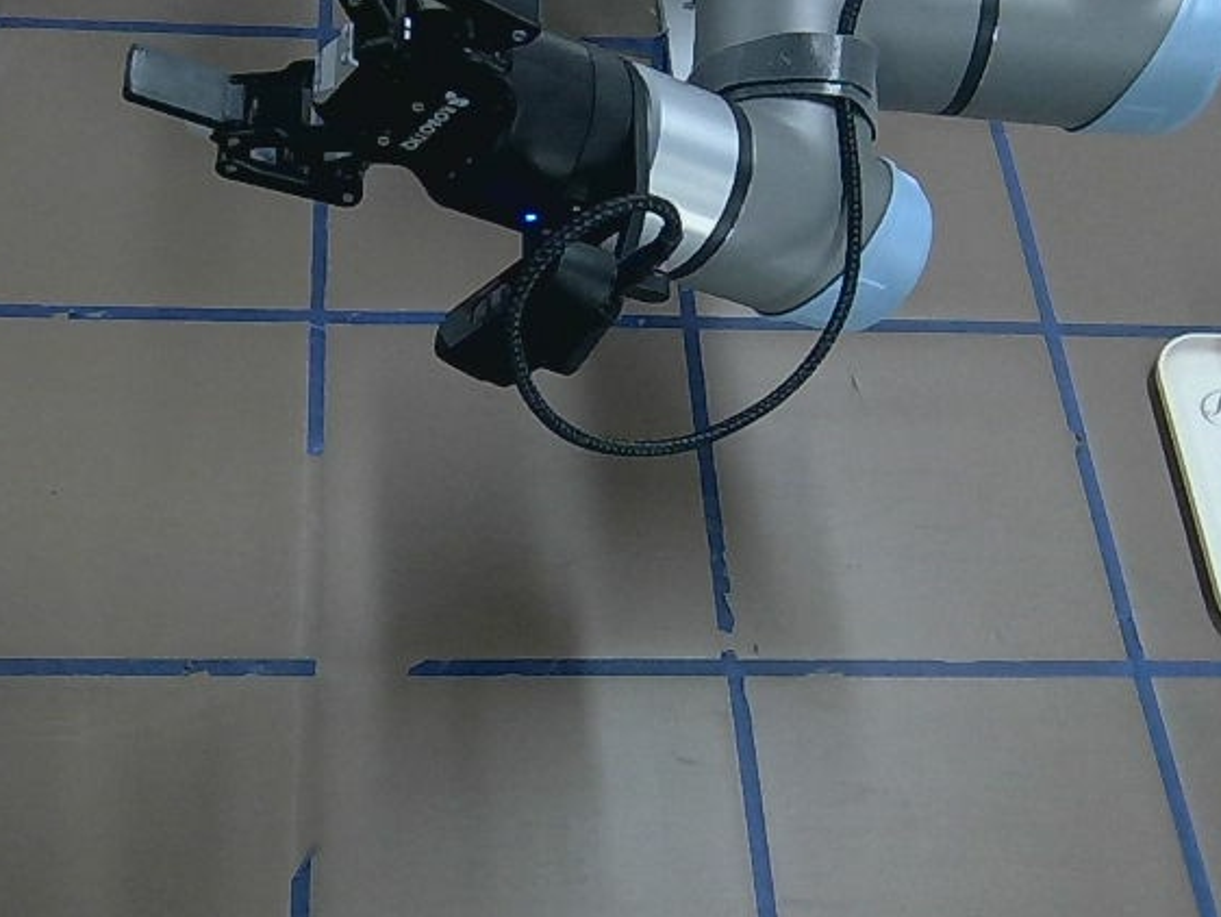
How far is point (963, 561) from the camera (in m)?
0.904
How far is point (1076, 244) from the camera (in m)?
1.031
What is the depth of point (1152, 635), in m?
0.886
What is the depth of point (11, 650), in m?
0.850
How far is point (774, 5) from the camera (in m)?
0.619
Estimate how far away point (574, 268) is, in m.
0.509
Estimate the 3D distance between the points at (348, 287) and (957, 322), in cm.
39.9
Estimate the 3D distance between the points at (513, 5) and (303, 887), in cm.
49.1
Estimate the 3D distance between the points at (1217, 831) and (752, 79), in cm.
52.0
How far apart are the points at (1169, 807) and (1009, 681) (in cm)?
10.5
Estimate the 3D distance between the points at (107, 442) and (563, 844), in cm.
36.0
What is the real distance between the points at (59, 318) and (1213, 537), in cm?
72.4
